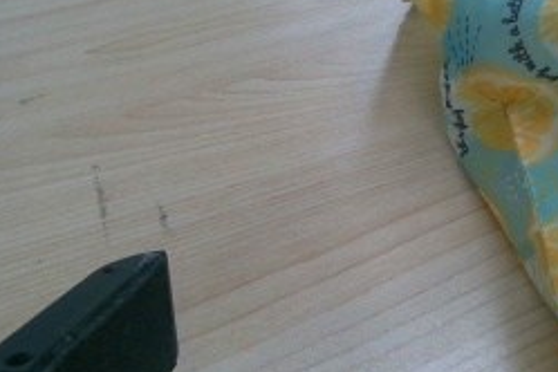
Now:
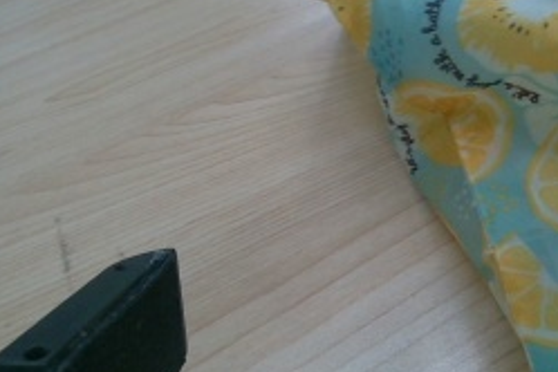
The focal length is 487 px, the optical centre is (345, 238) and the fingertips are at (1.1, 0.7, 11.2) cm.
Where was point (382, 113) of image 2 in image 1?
[438, 99]
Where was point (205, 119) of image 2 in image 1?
[250, 91]
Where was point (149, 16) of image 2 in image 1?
out of view
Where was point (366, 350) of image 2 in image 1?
[401, 326]
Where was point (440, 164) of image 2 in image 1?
[493, 148]
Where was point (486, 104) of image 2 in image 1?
[548, 97]
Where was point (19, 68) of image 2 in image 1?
[60, 17]
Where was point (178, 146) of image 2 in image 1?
[222, 113]
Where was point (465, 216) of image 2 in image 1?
[513, 196]
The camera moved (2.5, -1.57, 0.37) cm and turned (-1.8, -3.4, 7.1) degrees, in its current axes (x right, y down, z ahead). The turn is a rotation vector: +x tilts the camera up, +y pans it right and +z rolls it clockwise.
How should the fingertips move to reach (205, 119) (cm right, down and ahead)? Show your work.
Same point in image 1: (250, 91)
Lens distortion: small
Corrected for the turn = (250, 91) rotated by (1.8, 3.4, -7.1) degrees = (261, 87)
Disparity in x = 261 − 205 = 56 px
Pixels from centre = 261 − 345 = -84 px
Depth = (focal length × move right − pixels from centre × move ahead) ÷ disparity = (487 × 2.5 − (-84) × 0.37) ÷ 56 = (1217.5 − (-31.08)) ÷ 56 = 1248.58 ÷ 56 = 22.3 cm
Right of the camera = (x − centre x) × depth ÷ focal length = (205 − 345) × 22.3 ÷ 487 = -6.4 cm
Down from the camera = (y − centre y) × depth ÷ focal length = (119 − 238) × 22.3 ÷ 487 = -5.4 cm
From the fingertips = (right, down, depth) − fingertips = (-6.4, -5.4, 22.3) − (1.1, 0.7, 11.2) = (-7.5, -6.1, 11.1) cm
Is that point where the fingertips would close? no
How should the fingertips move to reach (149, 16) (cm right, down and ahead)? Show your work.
Same point in image 1: out of view, so can't triangulate
Depth ≈ 27.1 cm
Right of the camera ≈ -11.0 cm
Down from the camera ≈ -12.5 cm
From the fingertips = (right, down, depth) − fingertips = (-11.0, -12.5, 27.1) − (1.1, 0.7, 11.2) = (-12.1, -13.2, 15.9) cm
Is that point where the fingertips would close? no
